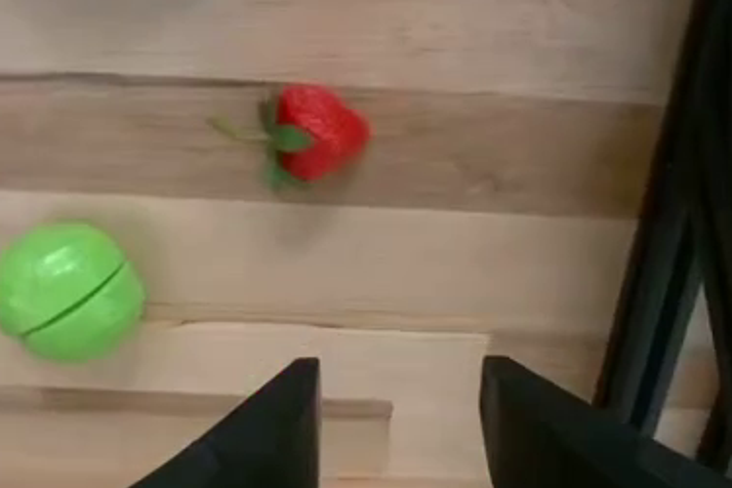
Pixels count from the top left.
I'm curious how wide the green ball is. approx. 4.6 centimeters
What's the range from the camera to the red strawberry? approx. 19.9 centimeters
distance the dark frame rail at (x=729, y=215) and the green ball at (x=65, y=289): approx. 21.2 centimeters
